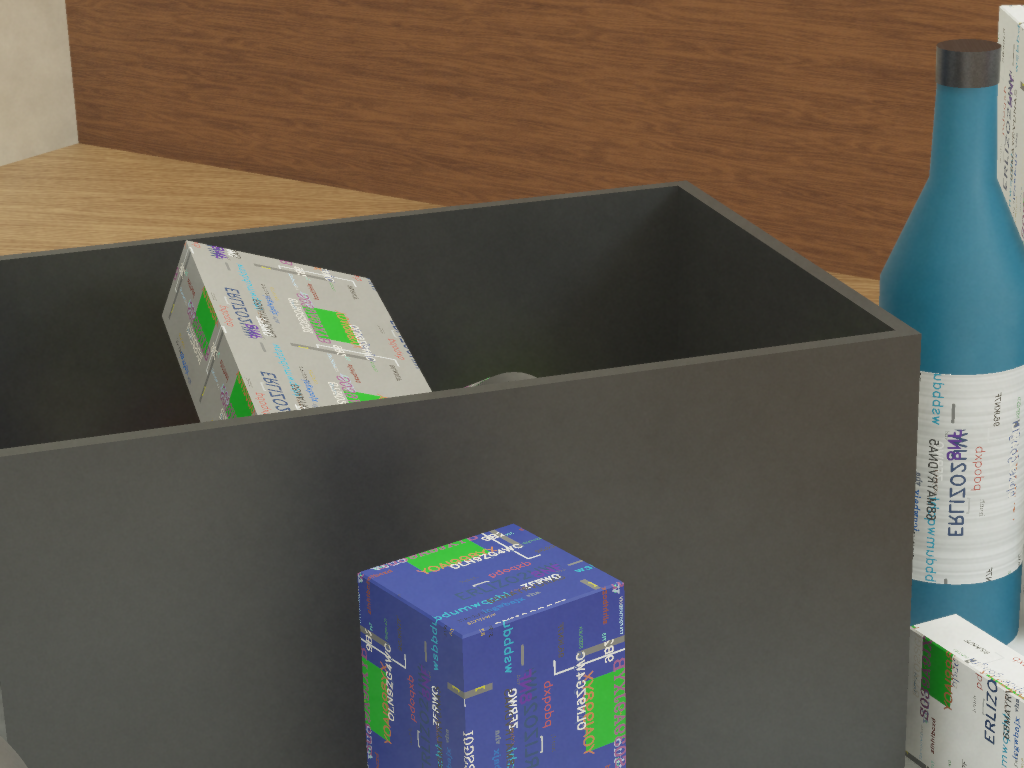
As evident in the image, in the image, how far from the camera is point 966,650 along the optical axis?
3.253 feet

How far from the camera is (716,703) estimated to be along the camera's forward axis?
95.2 cm

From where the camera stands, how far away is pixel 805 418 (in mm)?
920

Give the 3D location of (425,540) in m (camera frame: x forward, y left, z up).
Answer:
(0.886, 0.034, -0.061)

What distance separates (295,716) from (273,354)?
0.158 meters

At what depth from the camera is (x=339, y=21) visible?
474.1 centimetres

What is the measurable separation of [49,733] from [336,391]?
18.6cm

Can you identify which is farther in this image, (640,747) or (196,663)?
(640,747)

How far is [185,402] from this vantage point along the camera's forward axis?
110.6 centimetres

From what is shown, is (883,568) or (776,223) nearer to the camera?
(883,568)

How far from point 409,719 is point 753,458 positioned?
20.4 centimetres

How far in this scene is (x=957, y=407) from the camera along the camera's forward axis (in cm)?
108.4

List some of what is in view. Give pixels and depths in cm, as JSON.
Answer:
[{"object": "bottle", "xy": [965, 356], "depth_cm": 107.5}]

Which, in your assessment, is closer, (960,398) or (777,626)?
(777,626)

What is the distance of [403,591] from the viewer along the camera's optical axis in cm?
78.3

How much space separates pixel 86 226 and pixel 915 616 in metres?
3.705

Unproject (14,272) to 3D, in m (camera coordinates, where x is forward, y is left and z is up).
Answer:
(1.059, 0.233, 0.052)

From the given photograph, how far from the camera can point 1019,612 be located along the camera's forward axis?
1153mm
